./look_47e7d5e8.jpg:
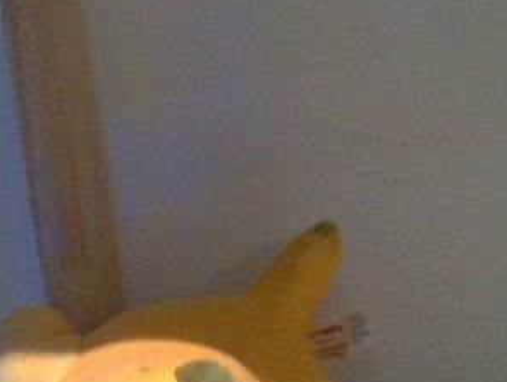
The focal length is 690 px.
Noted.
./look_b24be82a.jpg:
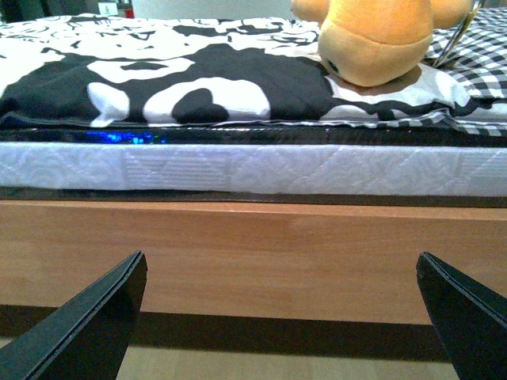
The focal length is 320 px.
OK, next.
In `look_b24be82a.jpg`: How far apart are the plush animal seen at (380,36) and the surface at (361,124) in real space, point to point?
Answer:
Around 0.081 m.
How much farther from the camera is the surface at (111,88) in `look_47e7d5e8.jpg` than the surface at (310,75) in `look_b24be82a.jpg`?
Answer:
0.082 m.
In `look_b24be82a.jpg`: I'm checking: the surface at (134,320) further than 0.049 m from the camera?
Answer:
Yes.
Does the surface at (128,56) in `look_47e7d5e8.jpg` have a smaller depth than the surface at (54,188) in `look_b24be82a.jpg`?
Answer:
No.
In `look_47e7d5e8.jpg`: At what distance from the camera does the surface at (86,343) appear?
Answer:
Around 0.263 m.
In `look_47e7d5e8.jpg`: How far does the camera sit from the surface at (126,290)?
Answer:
Around 0.424 m.
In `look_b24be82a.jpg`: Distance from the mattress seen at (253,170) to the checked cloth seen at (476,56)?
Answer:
Around 0.287 m.
